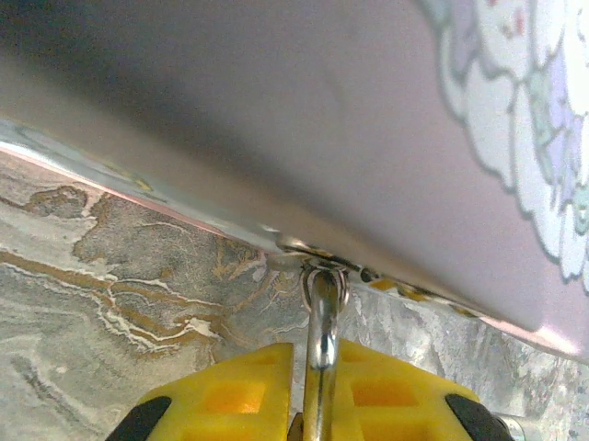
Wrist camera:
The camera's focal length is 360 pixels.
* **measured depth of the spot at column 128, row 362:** 8.4cm.
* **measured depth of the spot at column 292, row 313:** 11.8cm.
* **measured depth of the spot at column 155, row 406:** 5.9cm.
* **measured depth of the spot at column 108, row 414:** 8.2cm.
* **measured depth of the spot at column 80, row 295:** 7.6cm.
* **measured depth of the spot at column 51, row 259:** 7.2cm.
